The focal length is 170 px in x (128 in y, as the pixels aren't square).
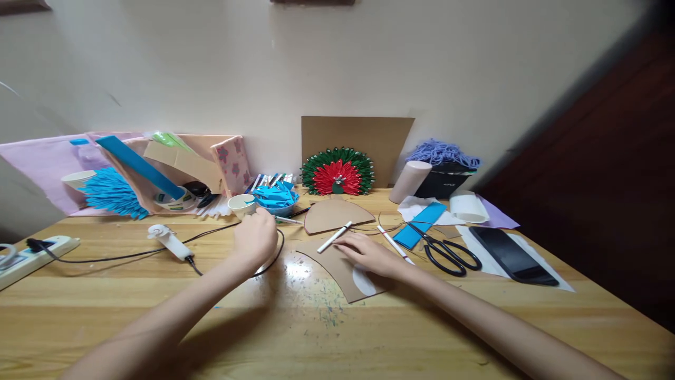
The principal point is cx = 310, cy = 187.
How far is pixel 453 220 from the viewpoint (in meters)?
0.460

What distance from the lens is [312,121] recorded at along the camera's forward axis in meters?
0.460

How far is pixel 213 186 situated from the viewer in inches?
16.98

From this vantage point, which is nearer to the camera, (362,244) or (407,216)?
(362,244)

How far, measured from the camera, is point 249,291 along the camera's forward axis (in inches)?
11.51

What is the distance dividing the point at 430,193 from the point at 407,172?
35.7 centimetres

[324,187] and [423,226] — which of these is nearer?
[423,226]

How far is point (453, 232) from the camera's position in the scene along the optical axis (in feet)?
1.397

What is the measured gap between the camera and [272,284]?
1.003ft

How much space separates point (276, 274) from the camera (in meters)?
0.322

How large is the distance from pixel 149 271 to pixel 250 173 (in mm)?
405

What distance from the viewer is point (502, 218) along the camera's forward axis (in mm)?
466

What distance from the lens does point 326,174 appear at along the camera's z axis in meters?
0.538

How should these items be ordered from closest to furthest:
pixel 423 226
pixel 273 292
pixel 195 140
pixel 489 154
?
1. pixel 273 292
2. pixel 423 226
3. pixel 195 140
4. pixel 489 154

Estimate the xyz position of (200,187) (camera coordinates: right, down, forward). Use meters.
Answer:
(-0.350, 0.001, 0.530)

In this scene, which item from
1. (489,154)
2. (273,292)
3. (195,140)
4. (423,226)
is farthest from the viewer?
(489,154)

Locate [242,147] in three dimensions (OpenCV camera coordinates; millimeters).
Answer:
(-208, -159, 505)

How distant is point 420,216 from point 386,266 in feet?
0.917

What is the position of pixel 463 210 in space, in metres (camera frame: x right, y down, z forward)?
(0.435, 0.089, 0.473)

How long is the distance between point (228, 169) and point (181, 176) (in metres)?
0.267

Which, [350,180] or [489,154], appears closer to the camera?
[350,180]

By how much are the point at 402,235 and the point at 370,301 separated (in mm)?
200

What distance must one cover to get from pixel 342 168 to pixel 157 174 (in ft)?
1.686
